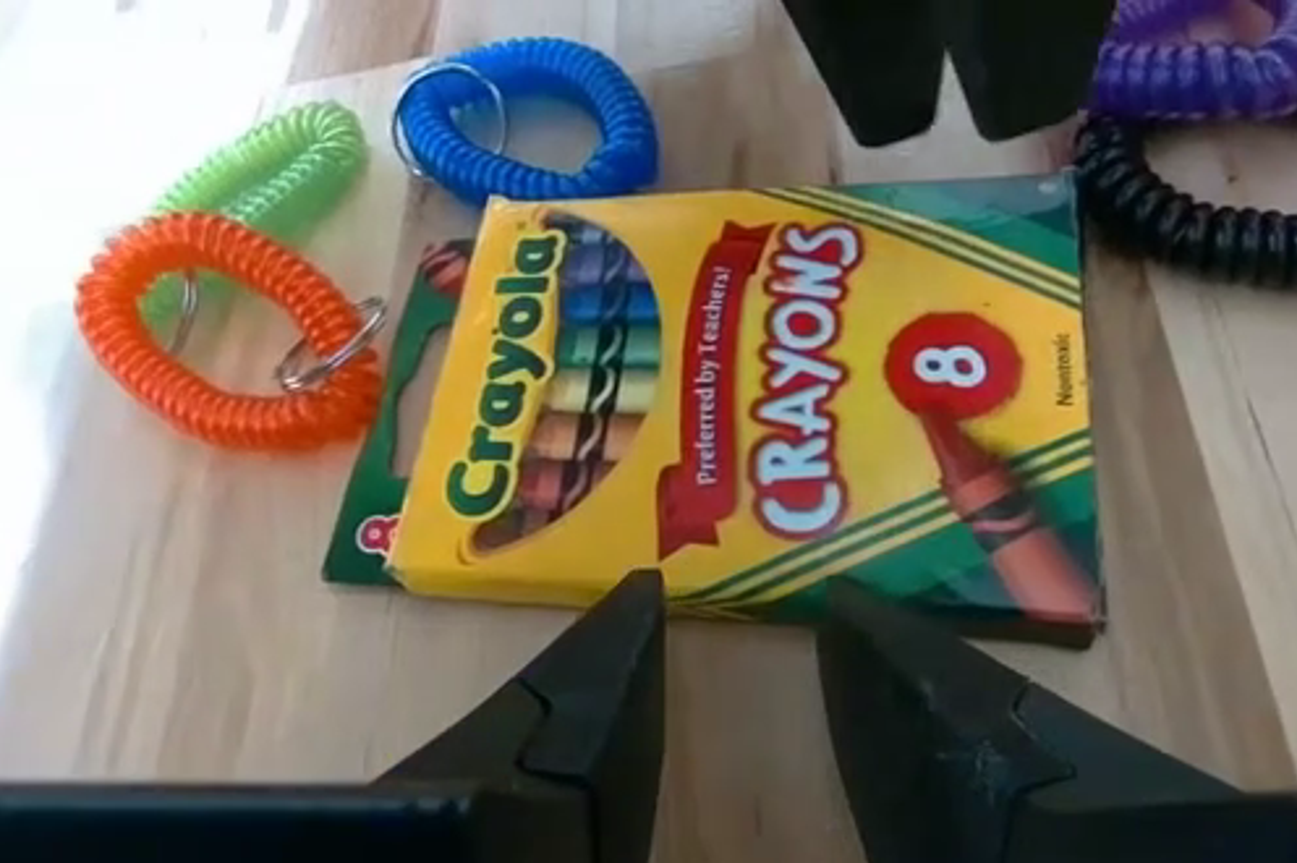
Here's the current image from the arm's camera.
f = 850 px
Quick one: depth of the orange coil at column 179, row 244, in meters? Its depth is about 0.159 m.
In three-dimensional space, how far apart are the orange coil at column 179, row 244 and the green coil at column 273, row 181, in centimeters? 3.1 cm
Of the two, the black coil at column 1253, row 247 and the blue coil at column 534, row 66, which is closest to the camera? The black coil.
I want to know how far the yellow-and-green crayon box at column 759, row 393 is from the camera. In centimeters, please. Estimated at 12.4 cm.
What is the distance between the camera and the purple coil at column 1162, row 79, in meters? 0.125 m.
